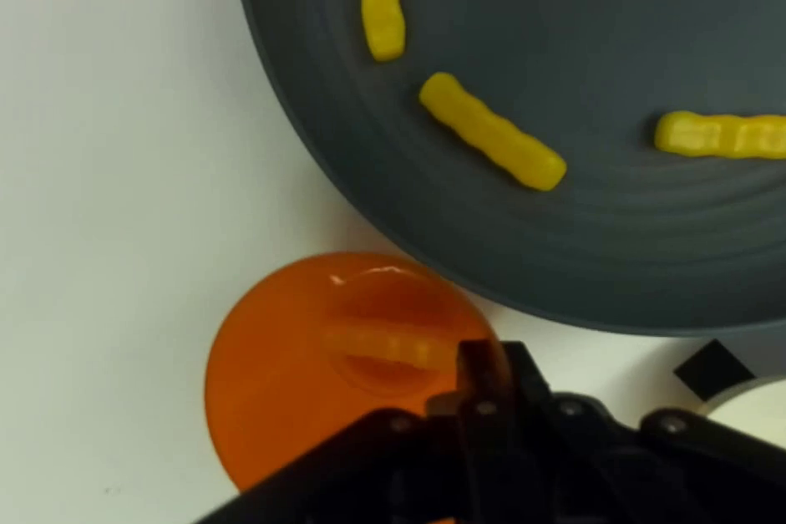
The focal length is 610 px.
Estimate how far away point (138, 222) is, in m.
0.240
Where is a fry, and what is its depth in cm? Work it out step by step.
Pixel: (384, 33)
Edge pixels: (364, 30), (405, 30)
Apparent span = 405 - 364 = 41 px
True span ≈ 1.3 cm
Distance = focal length × true span / apparent span = 610 × 1.3 / 41 = 19.3 cm
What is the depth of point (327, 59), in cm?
20.0
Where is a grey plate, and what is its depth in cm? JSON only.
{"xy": [616, 75], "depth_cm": 19.3}
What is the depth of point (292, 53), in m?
0.194
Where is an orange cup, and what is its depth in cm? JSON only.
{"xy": [299, 384], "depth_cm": 17.0}
